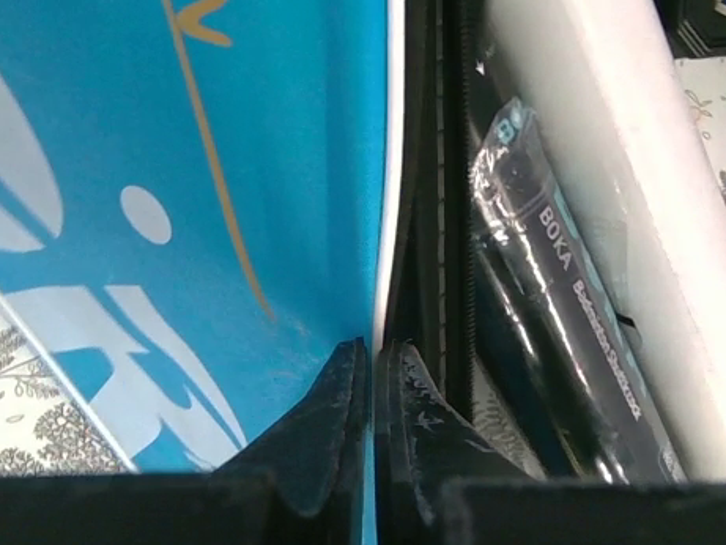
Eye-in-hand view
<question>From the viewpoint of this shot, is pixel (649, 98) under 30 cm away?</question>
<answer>yes</answer>
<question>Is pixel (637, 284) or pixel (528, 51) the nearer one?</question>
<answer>pixel (528, 51)</answer>
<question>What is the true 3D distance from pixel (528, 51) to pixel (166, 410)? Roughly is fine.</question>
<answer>19 cm</answer>
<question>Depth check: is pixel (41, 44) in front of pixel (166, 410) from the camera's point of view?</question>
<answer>yes</answer>
